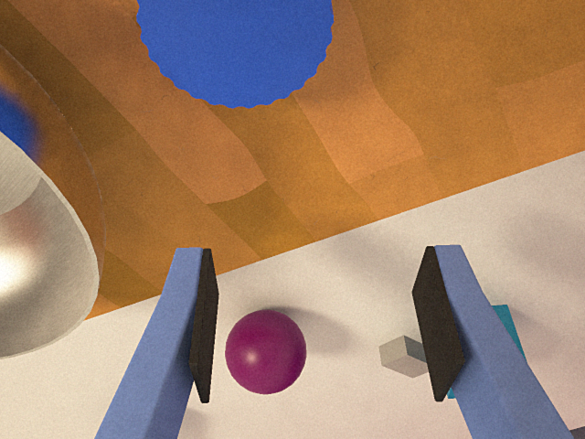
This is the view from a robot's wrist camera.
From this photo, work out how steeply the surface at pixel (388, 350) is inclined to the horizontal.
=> 90°
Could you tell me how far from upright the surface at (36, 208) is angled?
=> 55°
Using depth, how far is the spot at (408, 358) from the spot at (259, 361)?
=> 9 cm
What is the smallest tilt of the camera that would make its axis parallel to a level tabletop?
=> 40°
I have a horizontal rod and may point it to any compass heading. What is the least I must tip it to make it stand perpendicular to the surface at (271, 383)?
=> 71°
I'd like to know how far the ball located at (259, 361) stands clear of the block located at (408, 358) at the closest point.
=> 5 cm
